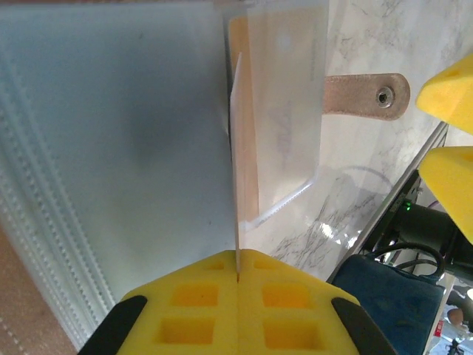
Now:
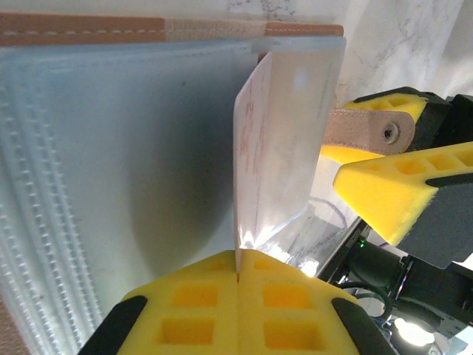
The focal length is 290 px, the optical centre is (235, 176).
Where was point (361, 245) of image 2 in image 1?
[408, 209]
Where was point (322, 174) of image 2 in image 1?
[343, 132]
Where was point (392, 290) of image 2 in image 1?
[447, 252]
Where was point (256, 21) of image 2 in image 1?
out of view
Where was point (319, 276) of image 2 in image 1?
[364, 243]
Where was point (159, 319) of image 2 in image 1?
on the gripper
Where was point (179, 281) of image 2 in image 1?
on the gripper
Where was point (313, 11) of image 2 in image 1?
out of view
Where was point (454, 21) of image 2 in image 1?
out of view
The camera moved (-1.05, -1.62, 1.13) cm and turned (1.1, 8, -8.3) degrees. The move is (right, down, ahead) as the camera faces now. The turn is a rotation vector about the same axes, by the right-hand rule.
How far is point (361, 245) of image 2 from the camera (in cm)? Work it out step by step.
Match in image 1: (408, 209)
Lens distortion: small
With the camera's turn undone = (408, 209) rotated by (-1.1, -8, 8.3) degrees = (351, 232)
Shift in y = 232 − 245 = -13 px
Pixels from centre = 232 − 176 = 56 px
Depth = (focal length × move down − pixels from centre × move ahead) ÷ shift = (290 × (-1.62) − 56 × 1.13) ÷ (-13) = (-469.8 − 63.28) ÷ (-13) = -533.08 ÷ (-13) = 41.0 cm
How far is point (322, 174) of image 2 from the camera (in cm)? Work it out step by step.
Match in image 1: (343, 132)
Lens distortion: small
With the camera's turn undone = (343, 132) rotated by (-1.1, -8, 8.3) degrees = (303, 152)
Shift in y = 152 − 174 = -22 px
Pixels from centre = 152 − 176 = -24 px
Depth = (focal length × move down − pixels from centre × move ahead) ÷ shift = (290 × (-1.62) − (-24) × 1.13) ÷ (-22) = (-469.8 − (-27.12)) ÷ (-22) = -442.68 ÷ (-22) = 20.1 cm
